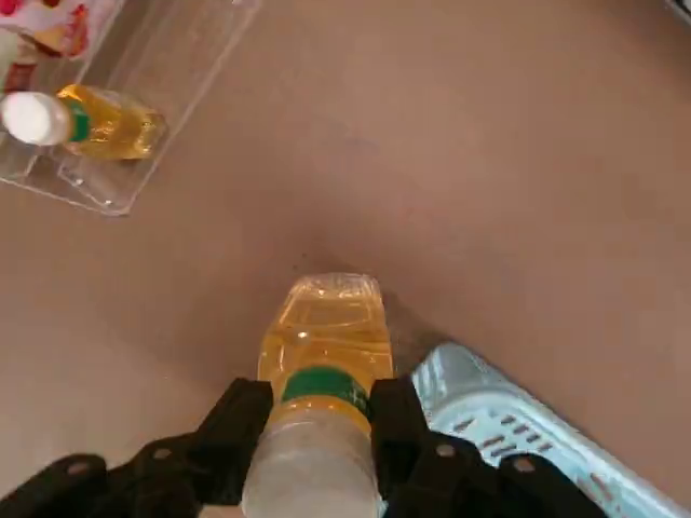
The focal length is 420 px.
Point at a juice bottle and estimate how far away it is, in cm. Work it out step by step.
Position in the image: (97, 123)
Edge pixels: (75, 154), (90, 86)
Apparent size = √((90 - 75)² + (154 - 86)²) = 70 px
Physical size ≈ 6.6 cm
Depth = focal length × physical size / apparent size = 420 × 6.6 / 70 = 39.6 cm
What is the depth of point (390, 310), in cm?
52.5
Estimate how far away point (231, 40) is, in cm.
45.8
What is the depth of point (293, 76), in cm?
46.5
